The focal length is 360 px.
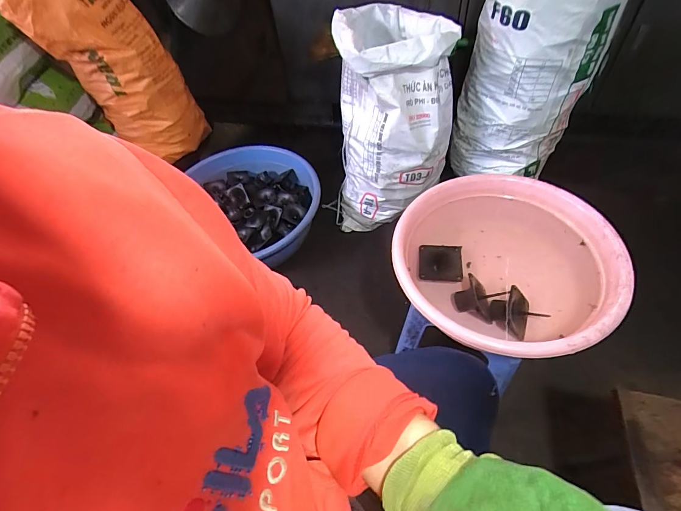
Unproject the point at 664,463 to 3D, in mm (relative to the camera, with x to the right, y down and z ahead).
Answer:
(532, 340, 594)

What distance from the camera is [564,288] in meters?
0.750

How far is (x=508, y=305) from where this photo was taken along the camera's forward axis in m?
0.731

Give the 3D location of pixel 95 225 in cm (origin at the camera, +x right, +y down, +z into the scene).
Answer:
(-10.4, -1.3, 15.4)

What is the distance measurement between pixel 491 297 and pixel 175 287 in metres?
0.685

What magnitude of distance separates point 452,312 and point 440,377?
262 mm

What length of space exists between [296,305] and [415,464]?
0.159 m

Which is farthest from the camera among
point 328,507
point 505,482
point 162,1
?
point 162,1

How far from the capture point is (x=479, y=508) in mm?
211

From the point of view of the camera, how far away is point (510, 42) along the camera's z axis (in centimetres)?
112.9

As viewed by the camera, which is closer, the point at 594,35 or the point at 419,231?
the point at 419,231

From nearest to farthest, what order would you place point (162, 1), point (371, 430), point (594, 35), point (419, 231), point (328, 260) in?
point (371, 430) < point (419, 231) < point (594, 35) < point (328, 260) < point (162, 1)

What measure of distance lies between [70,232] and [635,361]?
1.555 metres

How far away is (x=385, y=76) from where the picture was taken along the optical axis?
1.110 m

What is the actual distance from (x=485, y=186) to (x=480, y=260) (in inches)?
6.92

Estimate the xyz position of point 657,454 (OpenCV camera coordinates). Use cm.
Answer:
(52.7, 33.0, 60.2)

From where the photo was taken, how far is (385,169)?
129.0 centimetres

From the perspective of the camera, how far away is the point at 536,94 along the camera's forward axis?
117.6cm

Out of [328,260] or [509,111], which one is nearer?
[509,111]

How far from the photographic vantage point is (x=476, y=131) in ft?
4.415

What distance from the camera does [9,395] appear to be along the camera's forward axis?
11.9 centimetres

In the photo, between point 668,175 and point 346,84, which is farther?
point 668,175

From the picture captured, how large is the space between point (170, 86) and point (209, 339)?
1.605 meters
